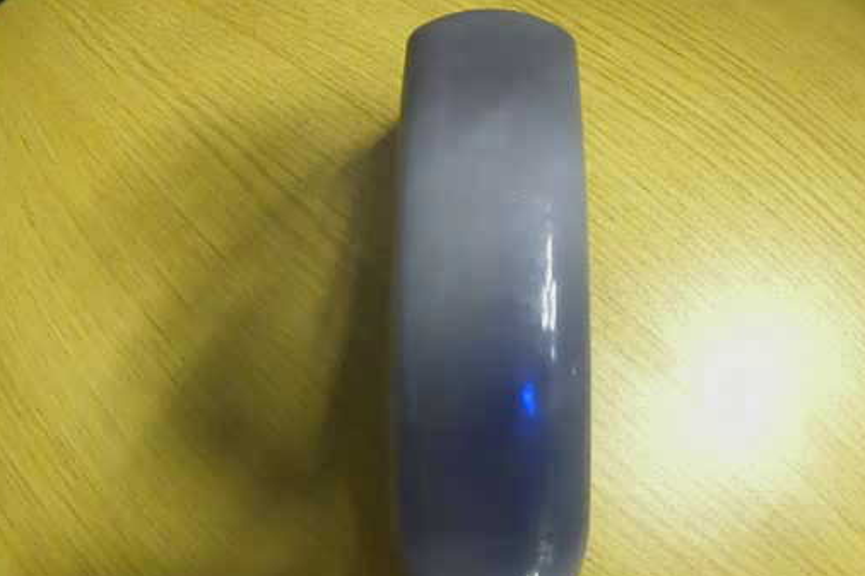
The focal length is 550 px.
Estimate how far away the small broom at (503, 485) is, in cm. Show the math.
Physical span ~ 3.5 cm
Opposite edges: (395, 485), (588, 485)
Span in the image = 588 - 395 = 193 px
Distance = focal length * physical span / span in the image = 550 * 3.5 / 193 = 10.0 cm
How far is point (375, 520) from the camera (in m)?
0.15
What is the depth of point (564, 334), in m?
0.10
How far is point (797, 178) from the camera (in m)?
0.15
